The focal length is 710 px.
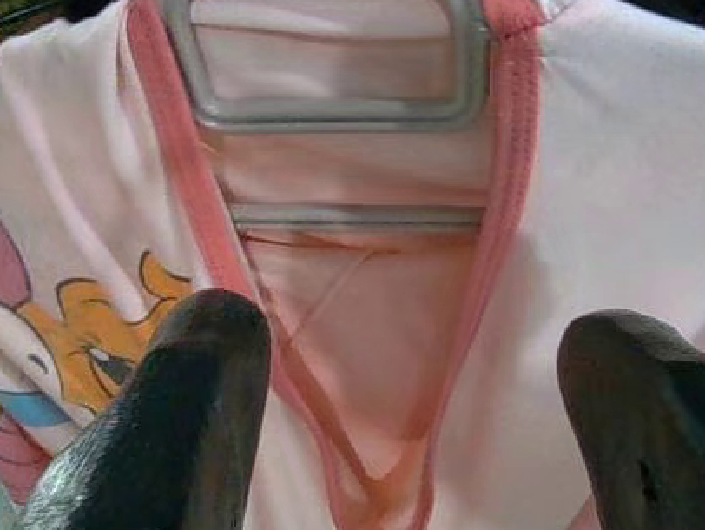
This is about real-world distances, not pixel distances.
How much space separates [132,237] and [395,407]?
0.425ft

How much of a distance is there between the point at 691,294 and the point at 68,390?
24.3 cm

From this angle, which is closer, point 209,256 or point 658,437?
point 658,437

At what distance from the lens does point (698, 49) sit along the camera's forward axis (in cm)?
15.8

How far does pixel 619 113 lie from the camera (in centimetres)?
17.0

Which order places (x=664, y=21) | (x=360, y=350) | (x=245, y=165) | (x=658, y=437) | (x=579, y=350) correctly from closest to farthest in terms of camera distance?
1. (x=658, y=437)
2. (x=579, y=350)
3. (x=664, y=21)
4. (x=245, y=165)
5. (x=360, y=350)

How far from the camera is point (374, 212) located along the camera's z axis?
216 mm

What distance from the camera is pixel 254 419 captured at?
93mm

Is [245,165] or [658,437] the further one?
[245,165]

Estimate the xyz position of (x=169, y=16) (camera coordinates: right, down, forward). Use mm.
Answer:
(-42, -57, 166)

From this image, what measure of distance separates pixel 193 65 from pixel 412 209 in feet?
0.246

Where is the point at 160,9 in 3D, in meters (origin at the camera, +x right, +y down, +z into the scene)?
(-0.044, -0.059, 0.165)

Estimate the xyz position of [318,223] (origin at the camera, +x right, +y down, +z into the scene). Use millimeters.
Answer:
(-10, -13, 222)

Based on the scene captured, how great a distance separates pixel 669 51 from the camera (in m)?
0.159

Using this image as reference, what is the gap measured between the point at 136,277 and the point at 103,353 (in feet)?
0.174

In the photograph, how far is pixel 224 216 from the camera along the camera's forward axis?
0.701 feet

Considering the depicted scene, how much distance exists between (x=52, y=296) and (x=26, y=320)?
0.024 meters

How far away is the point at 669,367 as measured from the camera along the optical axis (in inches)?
2.96

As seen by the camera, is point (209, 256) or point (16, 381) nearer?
point (209, 256)

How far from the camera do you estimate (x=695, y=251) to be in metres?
0.200

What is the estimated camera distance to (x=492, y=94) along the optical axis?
174mm

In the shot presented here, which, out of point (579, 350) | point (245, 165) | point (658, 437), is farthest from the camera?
point (245, 165)

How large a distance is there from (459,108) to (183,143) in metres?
0.074
